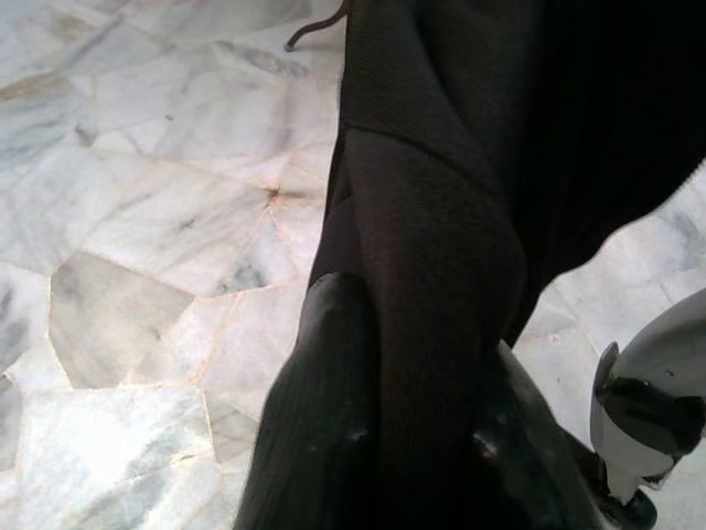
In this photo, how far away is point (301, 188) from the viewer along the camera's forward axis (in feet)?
3.473

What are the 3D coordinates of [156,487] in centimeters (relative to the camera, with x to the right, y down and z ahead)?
(-32.8, 35.6, 73.6)

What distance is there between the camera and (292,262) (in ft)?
3.122

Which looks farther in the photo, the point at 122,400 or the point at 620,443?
the point at 122,400

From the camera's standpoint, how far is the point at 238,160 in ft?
3.661

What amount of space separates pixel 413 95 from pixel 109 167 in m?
1.242

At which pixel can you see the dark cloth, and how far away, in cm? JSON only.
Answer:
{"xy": [441, 220], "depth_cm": 6.1}

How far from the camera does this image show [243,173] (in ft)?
3.583

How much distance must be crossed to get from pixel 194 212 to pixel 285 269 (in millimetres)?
273

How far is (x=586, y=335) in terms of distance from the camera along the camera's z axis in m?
0.853

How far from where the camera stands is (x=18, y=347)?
0.876m

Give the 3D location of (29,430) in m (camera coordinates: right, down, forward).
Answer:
(-0.576, 0.282, 0.792)

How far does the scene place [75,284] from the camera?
94.5 centimetres

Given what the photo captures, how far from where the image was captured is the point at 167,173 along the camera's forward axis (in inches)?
43.40

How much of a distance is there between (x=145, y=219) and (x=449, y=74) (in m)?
1.074

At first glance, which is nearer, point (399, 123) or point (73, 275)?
point (399, 123)

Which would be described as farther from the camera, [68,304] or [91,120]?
[91,120]

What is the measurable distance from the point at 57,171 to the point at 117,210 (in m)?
0.233
